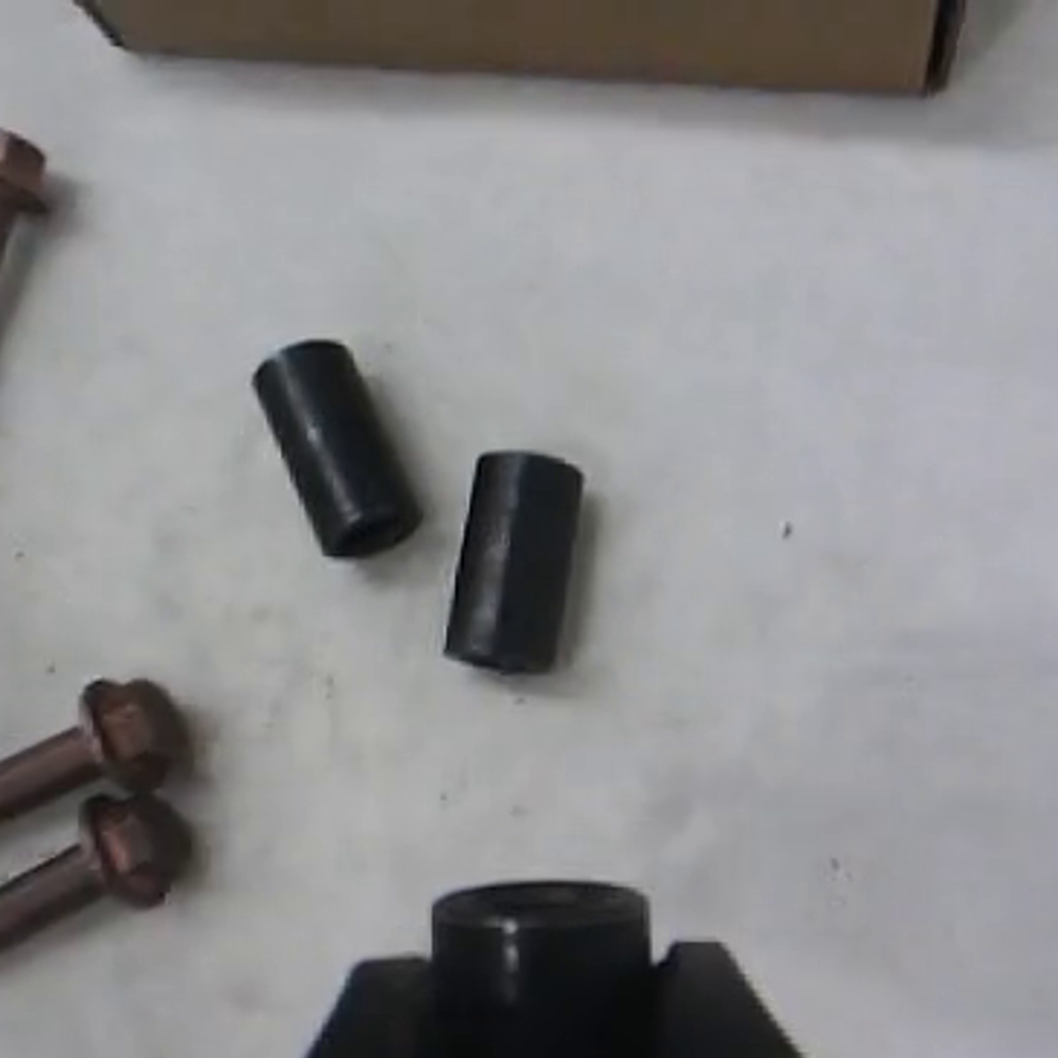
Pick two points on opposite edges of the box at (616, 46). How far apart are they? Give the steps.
Real size: about 13.8 cm
Edge pixels: (126, 46), (952, 46)
Apparent size = 952 - 126 = 826 px
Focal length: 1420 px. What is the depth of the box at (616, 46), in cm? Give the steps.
Distance = focal length * real size / apparent size = 1420 * 13.8 / 826 = 23.7 cm
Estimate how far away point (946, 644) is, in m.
0.219
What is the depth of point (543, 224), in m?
0.237
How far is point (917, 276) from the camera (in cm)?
22.7
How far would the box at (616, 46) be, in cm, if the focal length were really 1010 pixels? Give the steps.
Distance = focal length * real size / apparent size = 1010 * 13.8 / 826 = 16.9 cm
